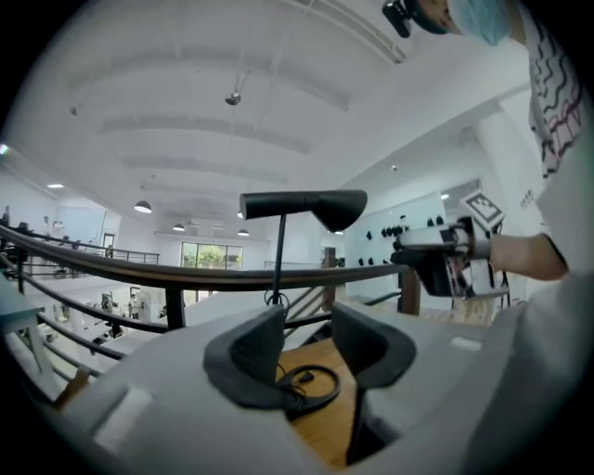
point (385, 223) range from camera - 376 centimeters.
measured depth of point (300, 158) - 376 centimeters.
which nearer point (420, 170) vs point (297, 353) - Point (297, 353).
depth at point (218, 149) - 306 centimeters.
